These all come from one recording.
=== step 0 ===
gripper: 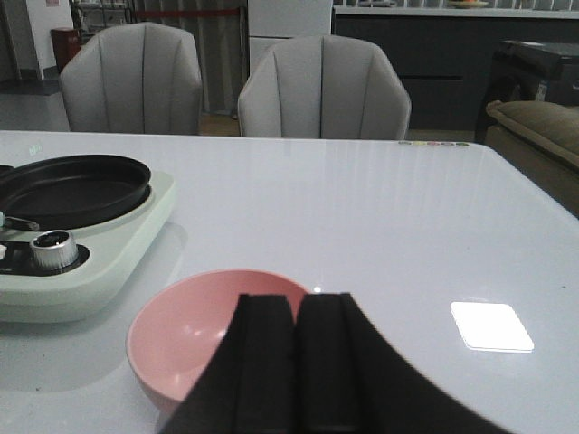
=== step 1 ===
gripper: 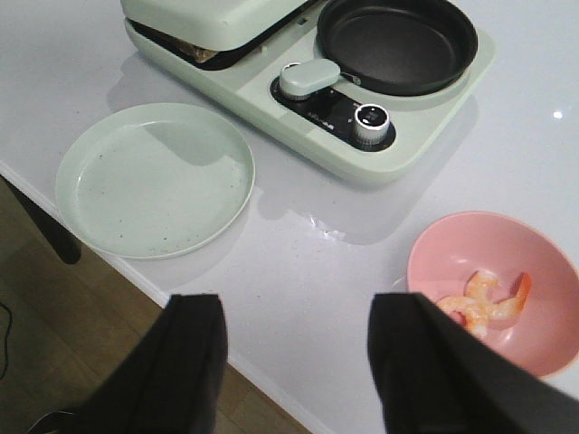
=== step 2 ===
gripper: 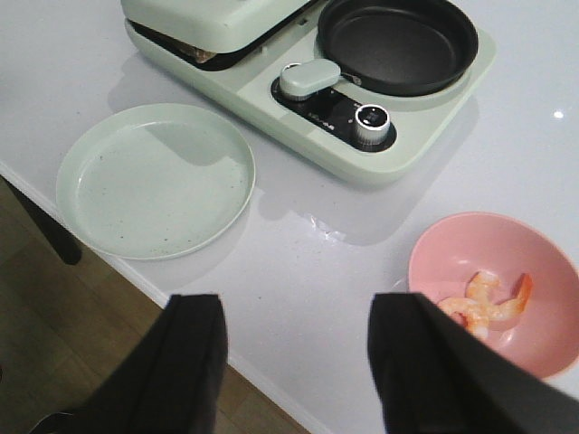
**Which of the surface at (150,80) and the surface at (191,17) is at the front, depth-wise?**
surface at (191,17)

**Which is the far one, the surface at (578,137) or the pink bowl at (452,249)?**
surface at (578,137)

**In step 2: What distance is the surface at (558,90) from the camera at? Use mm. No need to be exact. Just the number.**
542

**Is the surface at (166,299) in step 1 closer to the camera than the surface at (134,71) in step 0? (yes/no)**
yes

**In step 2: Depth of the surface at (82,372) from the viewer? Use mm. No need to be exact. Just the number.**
1084

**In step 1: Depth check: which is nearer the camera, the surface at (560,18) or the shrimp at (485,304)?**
shrimp at (485,304)

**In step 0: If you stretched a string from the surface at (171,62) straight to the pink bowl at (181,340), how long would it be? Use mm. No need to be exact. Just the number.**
1381

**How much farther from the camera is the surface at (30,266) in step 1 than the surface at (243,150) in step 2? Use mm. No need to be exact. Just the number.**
782

